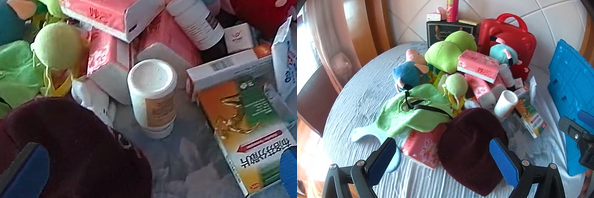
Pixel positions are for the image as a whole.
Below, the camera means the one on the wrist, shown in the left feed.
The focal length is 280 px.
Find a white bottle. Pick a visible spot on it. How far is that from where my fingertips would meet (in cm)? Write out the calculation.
Where the fingertips would meet: at (163, 143), depth: about 12.9 cm
White bottle: at (154, 97), depth: about 27.8 cm
Ahead = object depth - fingertip depth = 27.8 - 12.9 = 14.9 cm
Right of the fingertips: about -0.8 cm
Down from the fingertips: about -0.5 cm
Straight-line distance = sqrt(ahead^2 + right^2 + down^2) = sqrt(14.9^2 + (-0.8)^2 + (-0.5)^2) = 14.9 cm
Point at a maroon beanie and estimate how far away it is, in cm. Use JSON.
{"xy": [71, 181], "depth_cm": 24.9}
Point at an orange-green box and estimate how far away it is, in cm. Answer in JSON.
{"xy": [249, 130], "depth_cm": 31.1}
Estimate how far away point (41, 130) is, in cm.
26.0
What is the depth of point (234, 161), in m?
0.287
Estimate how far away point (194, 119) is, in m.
0.371
